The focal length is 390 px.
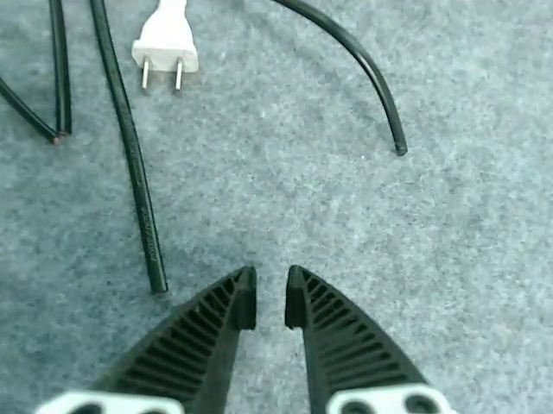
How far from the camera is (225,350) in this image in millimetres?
95

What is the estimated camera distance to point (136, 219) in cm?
14.0

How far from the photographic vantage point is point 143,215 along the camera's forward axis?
138mm

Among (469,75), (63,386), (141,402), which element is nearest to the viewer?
(141,402)

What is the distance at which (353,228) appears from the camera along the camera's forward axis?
15.3 cm

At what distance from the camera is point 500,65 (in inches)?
7.36

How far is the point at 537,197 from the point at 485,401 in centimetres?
8.8

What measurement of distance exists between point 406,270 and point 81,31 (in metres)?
0.160

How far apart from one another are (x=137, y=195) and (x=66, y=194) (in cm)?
2.5

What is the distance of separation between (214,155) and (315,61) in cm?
6.2

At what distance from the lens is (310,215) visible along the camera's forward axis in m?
0.151

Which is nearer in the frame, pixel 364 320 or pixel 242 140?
pixel 364 320

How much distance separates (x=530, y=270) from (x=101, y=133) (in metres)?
0.178

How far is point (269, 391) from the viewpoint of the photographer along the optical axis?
133 millimetres

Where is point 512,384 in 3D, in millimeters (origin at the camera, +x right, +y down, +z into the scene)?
(86, 67, 147)

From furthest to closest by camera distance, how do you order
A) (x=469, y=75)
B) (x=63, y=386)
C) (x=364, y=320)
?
1. (x=469, y=75)
2. (x=63, y=386)
3. (x=364, y=320)

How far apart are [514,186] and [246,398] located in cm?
13.9

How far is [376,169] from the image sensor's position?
16.1 cm

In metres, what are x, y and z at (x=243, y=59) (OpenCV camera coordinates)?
(-0.018, -0.062, 0.164)

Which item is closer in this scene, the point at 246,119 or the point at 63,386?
the point at 63,386

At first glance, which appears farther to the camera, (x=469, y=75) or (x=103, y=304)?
(x=469, y=75)

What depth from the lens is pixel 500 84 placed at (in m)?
0.184

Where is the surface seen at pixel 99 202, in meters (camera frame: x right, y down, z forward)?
(-0.067, -0.002, 0.140)
